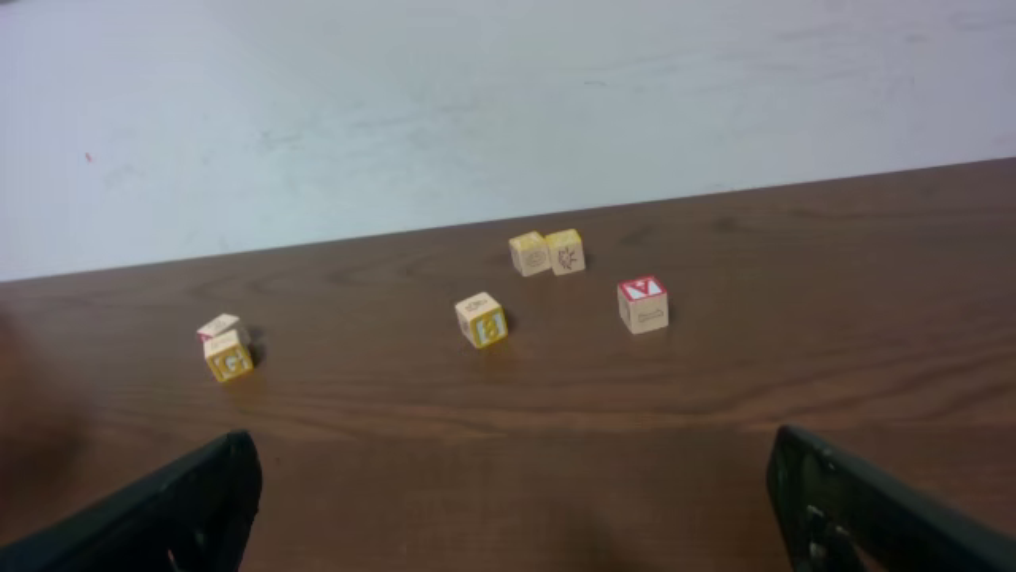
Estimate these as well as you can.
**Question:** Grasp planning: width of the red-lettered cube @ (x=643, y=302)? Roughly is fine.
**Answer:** About 3 cm

